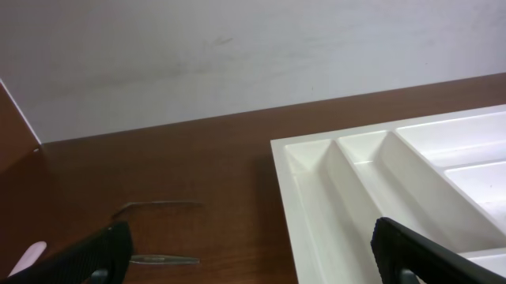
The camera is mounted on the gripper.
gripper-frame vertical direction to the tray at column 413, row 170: down
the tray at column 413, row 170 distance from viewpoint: 332 millimeters
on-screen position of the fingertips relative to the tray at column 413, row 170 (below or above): below
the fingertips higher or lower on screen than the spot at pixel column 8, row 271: higher
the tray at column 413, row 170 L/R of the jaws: right
